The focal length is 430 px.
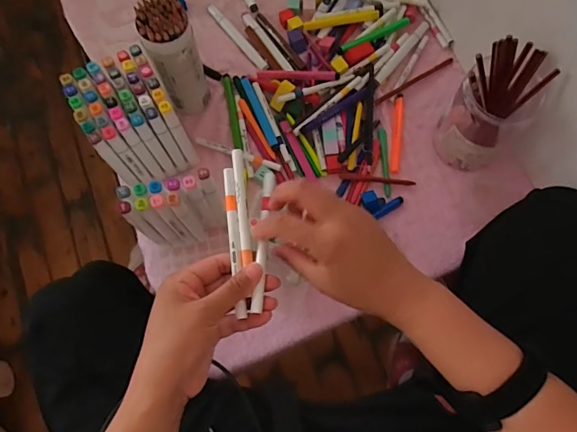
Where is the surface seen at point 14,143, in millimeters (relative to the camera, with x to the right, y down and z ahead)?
(-798, -211, 1299)

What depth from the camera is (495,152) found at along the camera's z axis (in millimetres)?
645

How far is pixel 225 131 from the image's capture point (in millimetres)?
668

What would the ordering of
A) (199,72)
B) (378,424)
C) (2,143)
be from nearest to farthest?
(378,424)
(199,72)
(2,143)

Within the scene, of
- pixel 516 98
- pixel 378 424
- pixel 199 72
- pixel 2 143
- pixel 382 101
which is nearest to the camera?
pixel 378 424

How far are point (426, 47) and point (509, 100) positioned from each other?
21.7 cm

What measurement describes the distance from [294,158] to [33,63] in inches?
46.17

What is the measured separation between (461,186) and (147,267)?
472 millimetres

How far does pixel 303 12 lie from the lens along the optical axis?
2.392 ft

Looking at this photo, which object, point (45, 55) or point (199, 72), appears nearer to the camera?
point (199, 72)

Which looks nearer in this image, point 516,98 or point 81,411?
point 81,411

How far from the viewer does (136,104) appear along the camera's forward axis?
51.4 centimetres

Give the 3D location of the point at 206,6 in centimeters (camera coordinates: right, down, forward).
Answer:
(-13.8, -35.6, 74.4)

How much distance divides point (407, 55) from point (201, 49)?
341mm

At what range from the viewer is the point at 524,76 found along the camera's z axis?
0.538 m

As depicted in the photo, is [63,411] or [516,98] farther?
[516,98]

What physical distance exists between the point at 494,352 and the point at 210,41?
630 millimetres

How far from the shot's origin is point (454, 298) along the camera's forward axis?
0.364 meters

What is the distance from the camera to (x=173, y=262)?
621 mm

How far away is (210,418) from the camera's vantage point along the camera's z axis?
0.503 m

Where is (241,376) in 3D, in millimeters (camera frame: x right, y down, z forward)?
(-111, 388, 1051)

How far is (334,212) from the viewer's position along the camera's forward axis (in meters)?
0.350

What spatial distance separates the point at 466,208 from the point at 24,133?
126.5 centimetres
